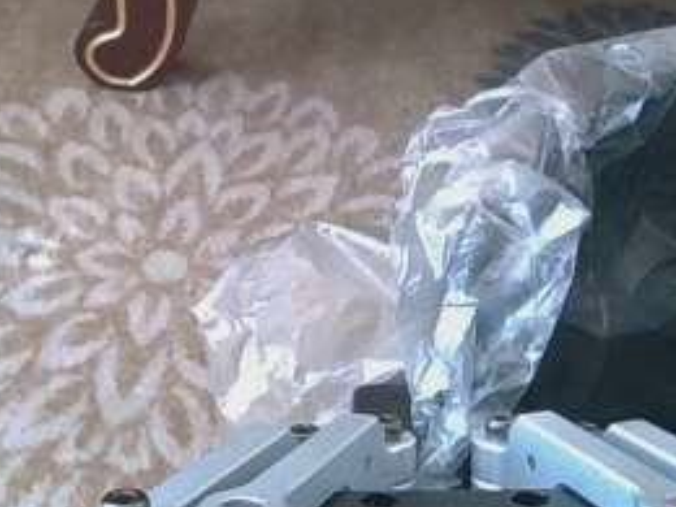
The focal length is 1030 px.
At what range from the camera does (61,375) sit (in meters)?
0.669

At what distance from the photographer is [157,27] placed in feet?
2.600

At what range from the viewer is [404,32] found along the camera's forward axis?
91.9cm

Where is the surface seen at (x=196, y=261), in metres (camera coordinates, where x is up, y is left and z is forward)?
(-0.004, 0.100, 0.739)

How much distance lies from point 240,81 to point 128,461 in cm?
35.4

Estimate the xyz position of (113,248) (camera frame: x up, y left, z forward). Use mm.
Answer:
(5, 159, 737)

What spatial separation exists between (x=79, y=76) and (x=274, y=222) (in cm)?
22.9

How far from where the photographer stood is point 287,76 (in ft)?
2.845

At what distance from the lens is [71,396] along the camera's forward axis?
25.97 inches

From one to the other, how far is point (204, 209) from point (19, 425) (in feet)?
0.682

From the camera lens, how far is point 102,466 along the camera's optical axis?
63.3 centimetres

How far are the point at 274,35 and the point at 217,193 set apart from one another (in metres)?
0.197

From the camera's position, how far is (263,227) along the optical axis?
2.484 ft

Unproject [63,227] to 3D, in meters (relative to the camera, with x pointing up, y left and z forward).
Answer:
(0.020, 0.197, 0.746)

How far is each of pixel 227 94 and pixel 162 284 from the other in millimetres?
202

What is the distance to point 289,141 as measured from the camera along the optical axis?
2.682 feet

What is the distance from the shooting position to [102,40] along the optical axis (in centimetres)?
80.9
